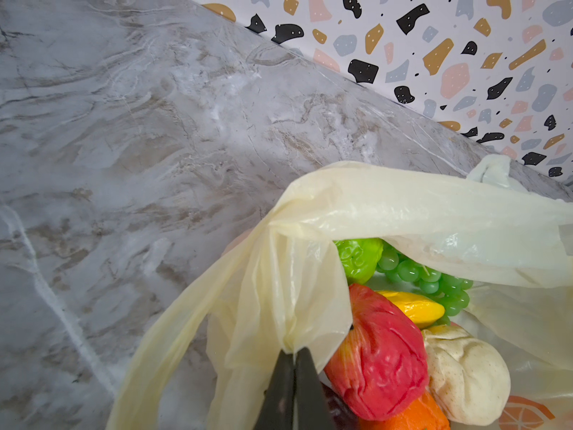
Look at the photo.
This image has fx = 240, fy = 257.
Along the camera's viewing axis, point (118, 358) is 15 centimeters out.
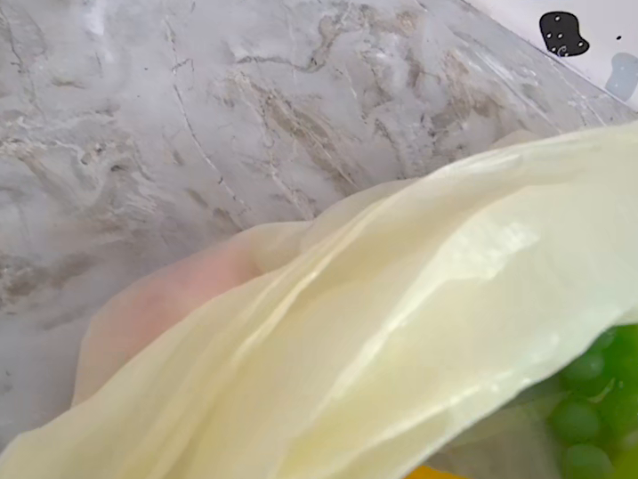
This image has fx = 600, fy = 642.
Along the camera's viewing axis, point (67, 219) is 19 centimeters out.
